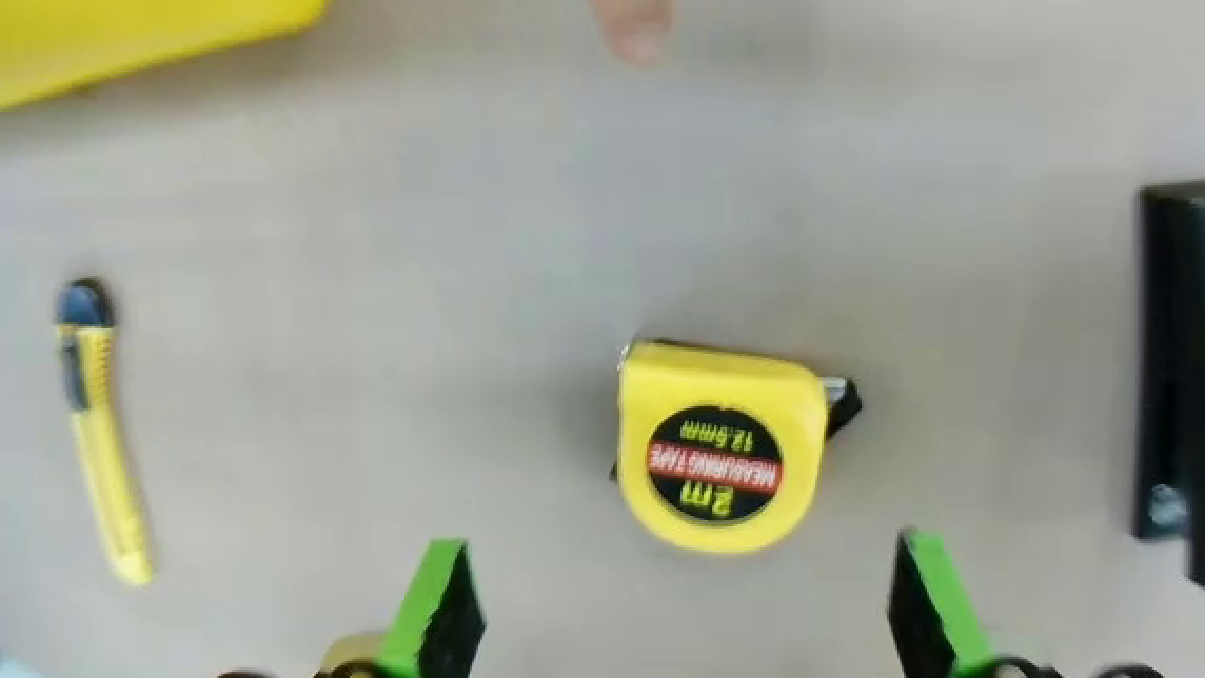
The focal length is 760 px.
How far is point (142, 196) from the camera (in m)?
0.243
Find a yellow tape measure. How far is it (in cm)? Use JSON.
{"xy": [723, 432], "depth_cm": 21.0}
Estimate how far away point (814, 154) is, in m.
0.212
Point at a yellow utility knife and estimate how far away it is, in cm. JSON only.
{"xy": [81, 308], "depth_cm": 24.8}
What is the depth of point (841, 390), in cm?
22.1
